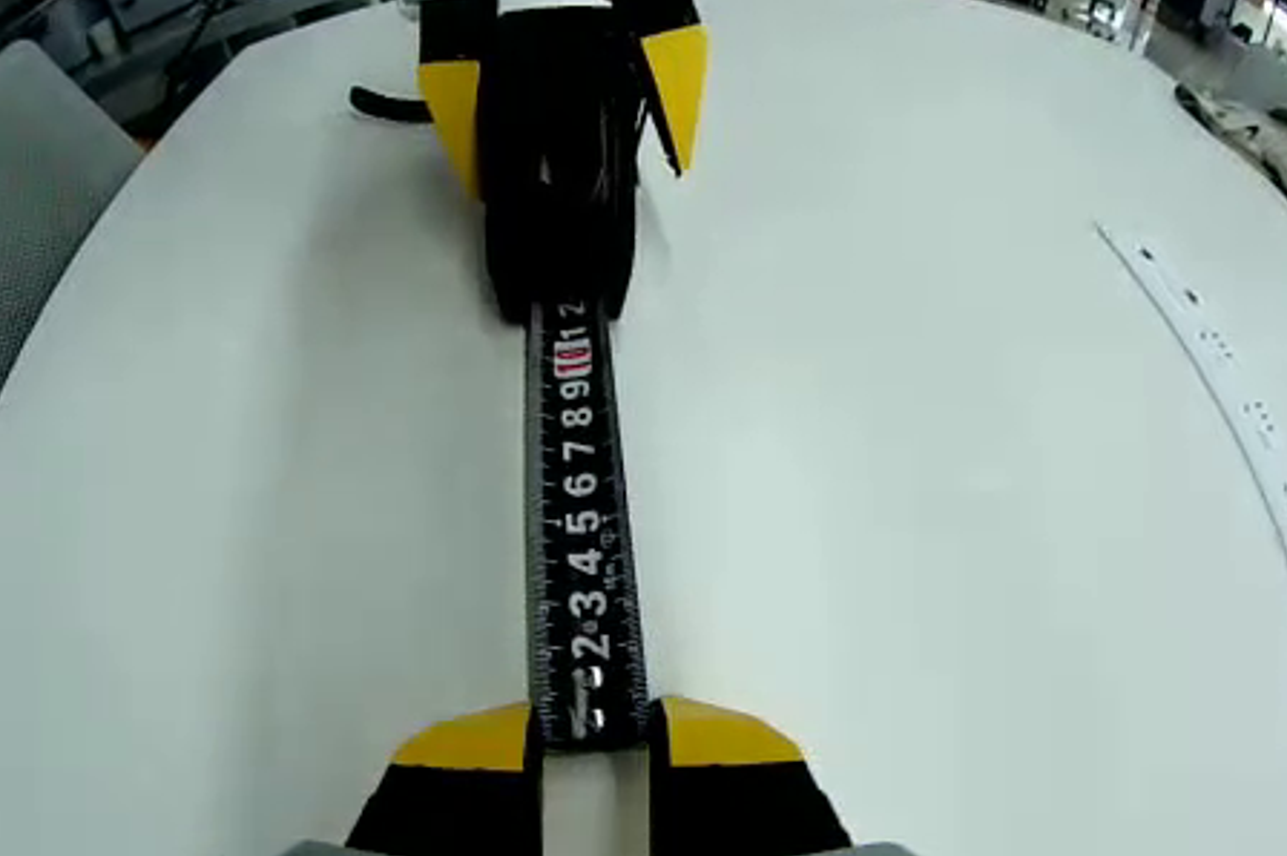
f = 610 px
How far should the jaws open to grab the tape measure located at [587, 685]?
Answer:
around 23 mm
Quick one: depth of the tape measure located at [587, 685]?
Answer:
around 115 mm
